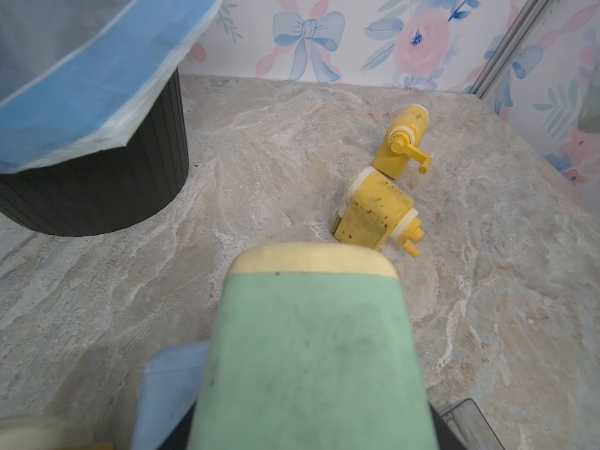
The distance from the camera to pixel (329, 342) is 60 mm.
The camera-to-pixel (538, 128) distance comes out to 575 mm.
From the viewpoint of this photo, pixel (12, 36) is 116 mm away.
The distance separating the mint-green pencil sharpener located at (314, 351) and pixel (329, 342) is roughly 4 mm.
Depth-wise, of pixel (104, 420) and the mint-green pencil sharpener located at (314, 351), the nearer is the mint-green pencil sharpener located at (314, 351).
